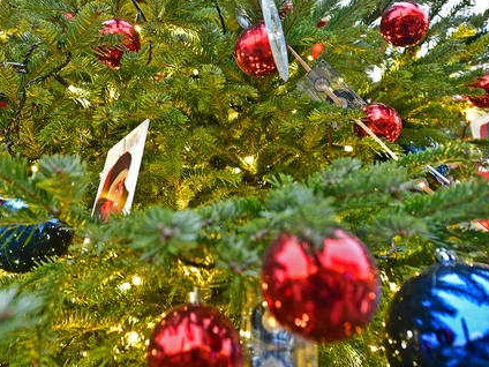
- closer to camera (the hanging photo card at <121, 174> vs the large red ornament at <321, 285>): large red ornament
- width across the large red ornament at <321, 285> (millimetres): 70
